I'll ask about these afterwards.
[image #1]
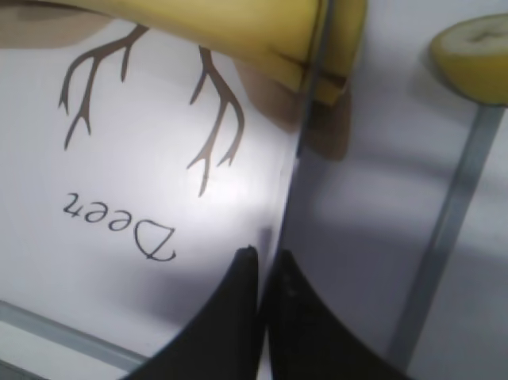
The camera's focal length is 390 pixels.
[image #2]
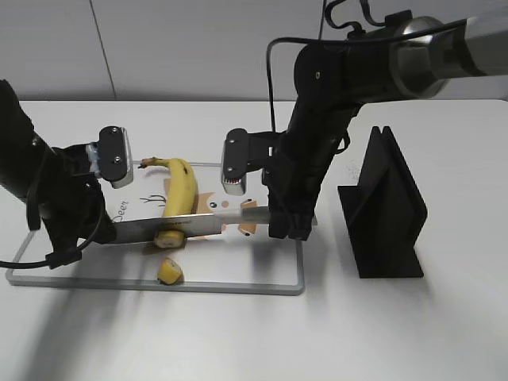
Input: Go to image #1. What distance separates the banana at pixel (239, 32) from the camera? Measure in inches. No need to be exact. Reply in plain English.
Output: Relative to the camera, the banana at pixel (239, 32) sits at a depth of 4in.
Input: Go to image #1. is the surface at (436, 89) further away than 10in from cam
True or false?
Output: False
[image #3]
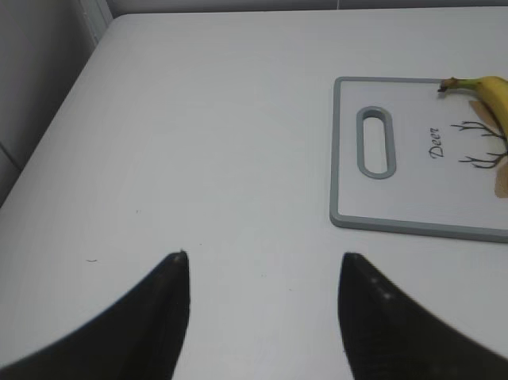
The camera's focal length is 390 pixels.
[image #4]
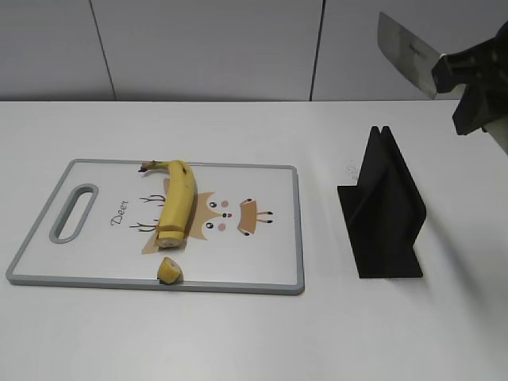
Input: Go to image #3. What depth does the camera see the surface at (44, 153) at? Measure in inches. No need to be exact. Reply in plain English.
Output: Along the camera's viewing axis, the surface at (44, 153) is 19in out.
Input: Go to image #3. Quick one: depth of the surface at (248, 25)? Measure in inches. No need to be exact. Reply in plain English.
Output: The depth at the surface at (248, 25) is 25in.
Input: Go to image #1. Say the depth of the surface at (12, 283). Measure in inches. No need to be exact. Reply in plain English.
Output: The distance between the lens and the surface at (12, 283) is 6in.
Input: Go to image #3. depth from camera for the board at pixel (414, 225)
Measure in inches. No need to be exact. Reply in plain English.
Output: Looking through the camera, the board at pixel (414, 225) is about 15in away.
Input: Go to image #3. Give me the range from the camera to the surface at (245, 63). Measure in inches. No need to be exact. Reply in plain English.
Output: Relative to the camera, the surface at (245, 63) sits at a depth of 22in.
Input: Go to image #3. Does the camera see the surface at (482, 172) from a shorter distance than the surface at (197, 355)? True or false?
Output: False
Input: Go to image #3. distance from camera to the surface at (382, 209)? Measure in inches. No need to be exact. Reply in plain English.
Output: The surface at (382, 209) has a depth from the camera of 15in.
